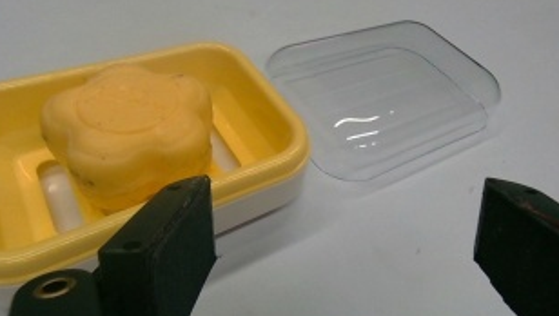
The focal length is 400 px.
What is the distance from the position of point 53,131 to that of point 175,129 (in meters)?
0.044

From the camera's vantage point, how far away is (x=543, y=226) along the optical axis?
0.070 meters

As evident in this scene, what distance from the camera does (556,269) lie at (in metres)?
0.067

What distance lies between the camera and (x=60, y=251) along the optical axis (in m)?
0.124

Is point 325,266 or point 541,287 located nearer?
point 541,287

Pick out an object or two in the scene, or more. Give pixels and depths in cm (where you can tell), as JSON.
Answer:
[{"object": "clear plastic lid", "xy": [385, 95]}, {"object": "yellow soap dish", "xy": [280, 109], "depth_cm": 17.6}, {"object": "flower-shaped orange soap", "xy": [127, 129], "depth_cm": 14.5}]

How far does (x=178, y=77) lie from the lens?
168 millimetres

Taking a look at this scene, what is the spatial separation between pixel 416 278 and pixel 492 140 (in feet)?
0.378

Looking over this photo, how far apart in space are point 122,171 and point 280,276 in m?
0.073

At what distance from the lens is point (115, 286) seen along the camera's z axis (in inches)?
2.60

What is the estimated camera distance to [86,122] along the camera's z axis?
14.5 cm

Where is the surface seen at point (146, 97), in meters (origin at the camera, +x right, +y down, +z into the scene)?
(-0.051, -0.023, 0.158)

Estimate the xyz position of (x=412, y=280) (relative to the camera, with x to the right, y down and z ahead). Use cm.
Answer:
(5.8, 5.3, 16.3)

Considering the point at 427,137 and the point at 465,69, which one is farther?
the point at 465,69

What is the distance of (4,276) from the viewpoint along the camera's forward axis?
0.394ft

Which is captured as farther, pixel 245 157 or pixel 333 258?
pixel 245 157

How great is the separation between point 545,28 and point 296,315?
0.352 metres

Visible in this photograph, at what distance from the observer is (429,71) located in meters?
0.275
